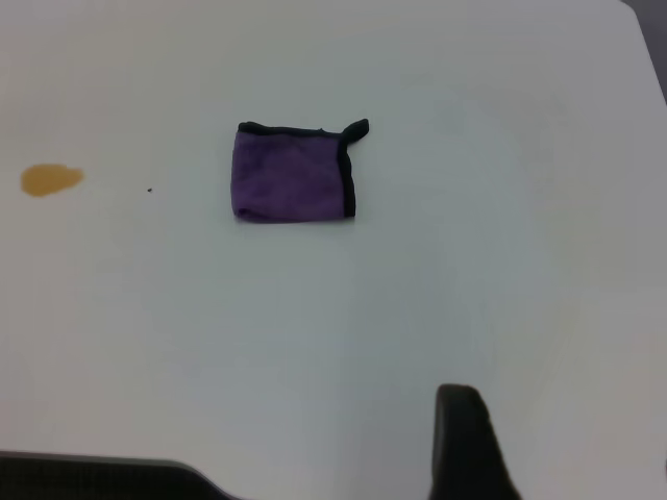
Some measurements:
When pixel [384, 23] and pixel [40, 391] are compared by camera distance, the farther is pixel [384, 23].
The depth of pixel [313, 428] is 475 mm.
The Euclidean distance from pixel [507, 430] to pixel [313, 428] measures 145 mm.
From the lens, pixel [551, 258] is about 563 mm away.
The estimated depth of pixel [507, 430] from the camera is 478 mm.
